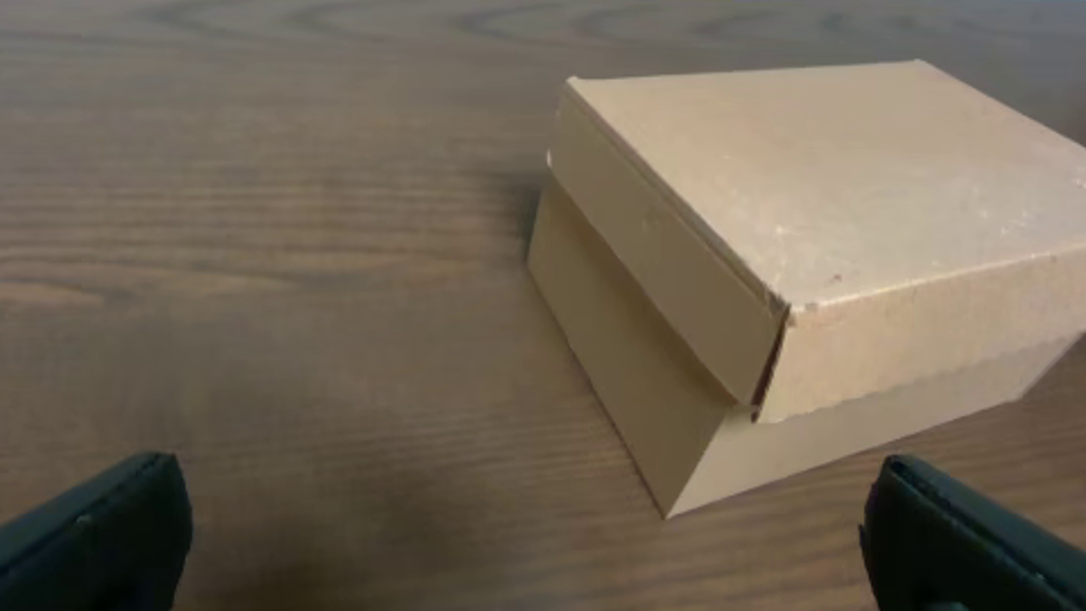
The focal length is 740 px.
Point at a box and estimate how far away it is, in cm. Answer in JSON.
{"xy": [835, 247], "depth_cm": 20.7}
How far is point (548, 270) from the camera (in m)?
0.322
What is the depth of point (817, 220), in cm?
21.8
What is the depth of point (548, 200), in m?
0.307
